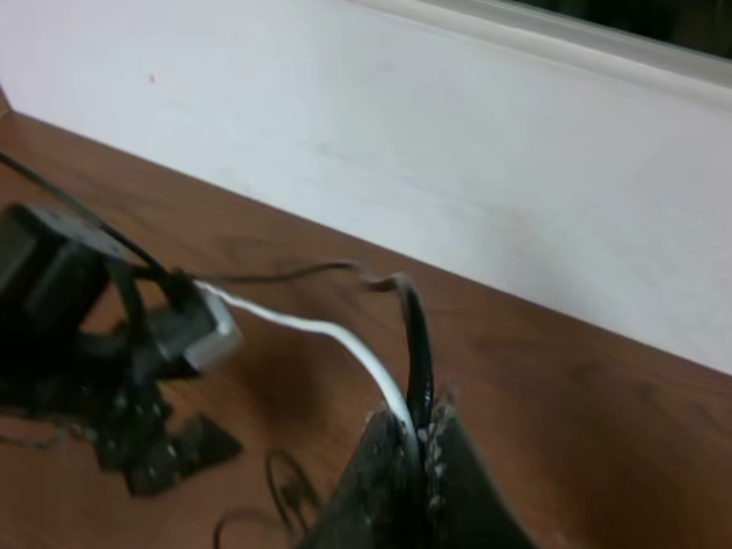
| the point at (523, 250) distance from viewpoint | 707 mm |
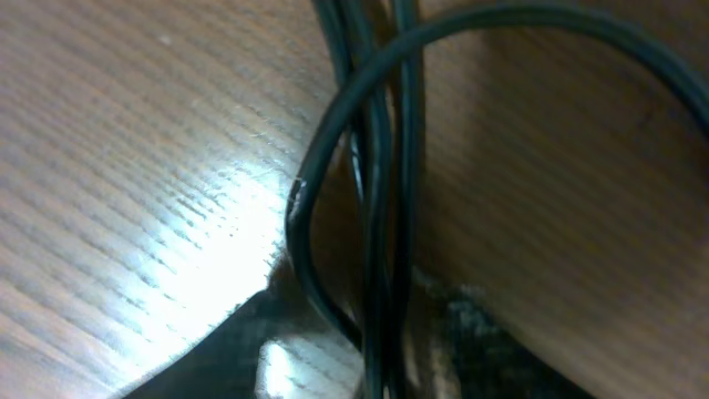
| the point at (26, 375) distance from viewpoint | 109 mm |
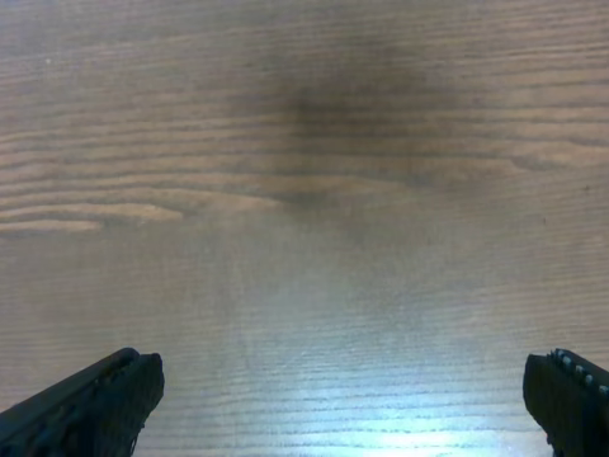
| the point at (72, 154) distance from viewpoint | 323 mm |
